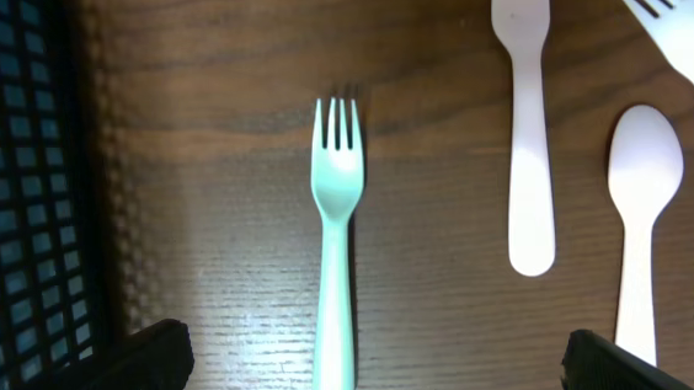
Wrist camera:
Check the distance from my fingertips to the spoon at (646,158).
17.3 cm.
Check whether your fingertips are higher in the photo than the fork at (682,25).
No.
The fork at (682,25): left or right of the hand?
Right.
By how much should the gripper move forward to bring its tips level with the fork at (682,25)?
12.8 cm.
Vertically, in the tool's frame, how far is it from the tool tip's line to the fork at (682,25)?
7.3 cm up.
